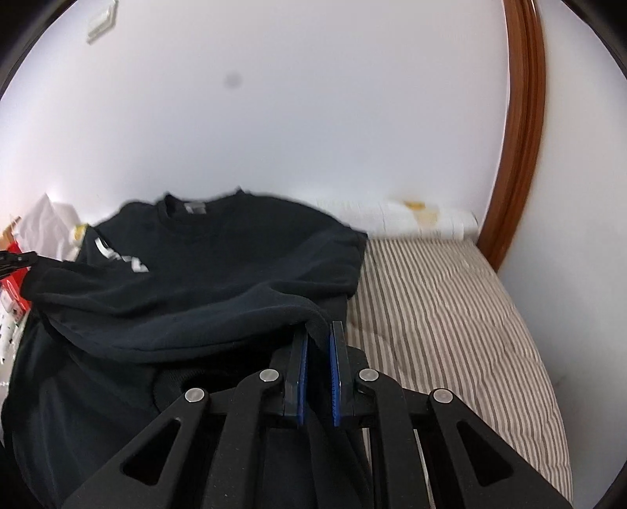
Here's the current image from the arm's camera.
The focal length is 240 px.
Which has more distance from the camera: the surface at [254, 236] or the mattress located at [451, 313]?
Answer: The surface at [254, 236].
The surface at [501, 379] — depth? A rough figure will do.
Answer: 18 cm.
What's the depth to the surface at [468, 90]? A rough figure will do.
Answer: 27 cm.
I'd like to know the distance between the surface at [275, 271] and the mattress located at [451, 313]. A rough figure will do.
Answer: 22 cm.
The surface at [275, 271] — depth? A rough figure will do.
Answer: 29 cm.
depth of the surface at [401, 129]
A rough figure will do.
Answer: 33 cm.
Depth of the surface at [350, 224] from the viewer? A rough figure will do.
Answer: 37 cm.
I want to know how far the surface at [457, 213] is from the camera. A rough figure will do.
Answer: 37 cm.
